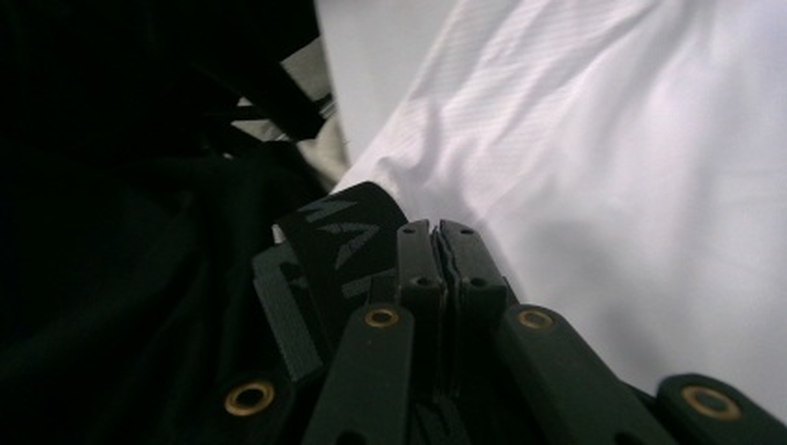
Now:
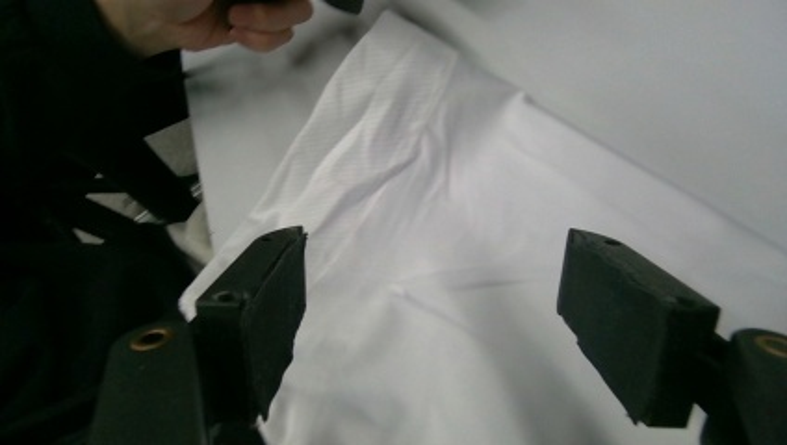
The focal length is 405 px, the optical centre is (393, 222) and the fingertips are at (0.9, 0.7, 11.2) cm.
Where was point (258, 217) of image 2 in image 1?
[407, 115]
